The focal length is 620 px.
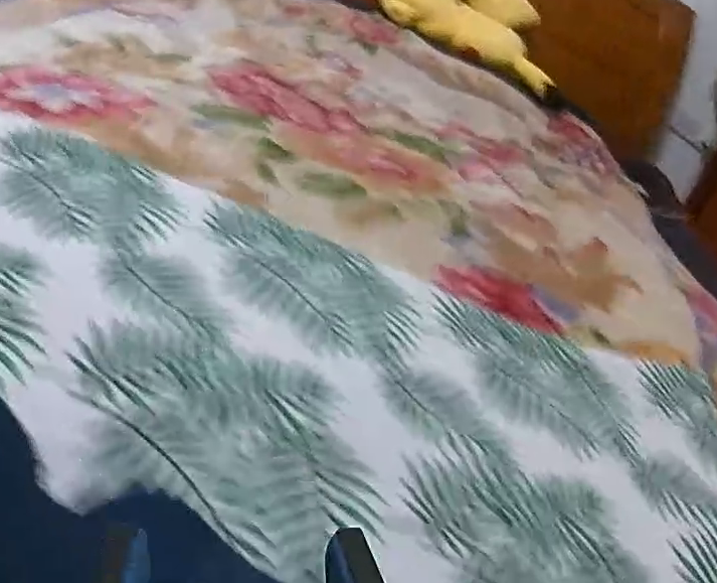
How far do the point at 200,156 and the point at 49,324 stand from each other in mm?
307

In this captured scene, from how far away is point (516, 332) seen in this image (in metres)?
0.539

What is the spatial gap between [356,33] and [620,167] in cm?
73.0

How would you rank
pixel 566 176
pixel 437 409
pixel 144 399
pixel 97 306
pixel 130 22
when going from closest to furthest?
pixel 144 399, pixel 97 306, pixel 437 409, pixel 130 22, pixel 566 176

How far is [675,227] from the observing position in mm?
1164

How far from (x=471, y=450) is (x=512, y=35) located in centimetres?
138.0

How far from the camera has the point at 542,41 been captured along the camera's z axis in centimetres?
157.4

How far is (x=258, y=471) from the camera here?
0.309m

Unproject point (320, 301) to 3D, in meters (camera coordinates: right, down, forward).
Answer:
(-0.028, 0.007, 0.462)

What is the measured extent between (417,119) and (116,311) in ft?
2.655

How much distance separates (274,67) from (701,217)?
1063 millimetres

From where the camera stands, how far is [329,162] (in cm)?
72.0

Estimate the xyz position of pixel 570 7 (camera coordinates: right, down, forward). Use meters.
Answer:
(0.621, -0.799, 1.542)

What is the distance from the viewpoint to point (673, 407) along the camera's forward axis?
50.4 centimetres

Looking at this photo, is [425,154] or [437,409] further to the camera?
[425,154]

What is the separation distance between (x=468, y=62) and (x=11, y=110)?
44.86 inches

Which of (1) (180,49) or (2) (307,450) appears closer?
(2) (307,450)

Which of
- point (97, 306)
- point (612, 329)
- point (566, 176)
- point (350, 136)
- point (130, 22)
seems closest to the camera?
point (97, 306)

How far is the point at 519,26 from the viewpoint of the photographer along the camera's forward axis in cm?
151.8

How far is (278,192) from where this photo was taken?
595 mm

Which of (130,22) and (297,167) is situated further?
(130,22)

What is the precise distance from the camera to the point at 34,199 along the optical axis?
1.431 ft

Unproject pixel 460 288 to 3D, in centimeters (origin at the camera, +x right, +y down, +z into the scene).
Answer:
(9.5, -0.4, 57.3)
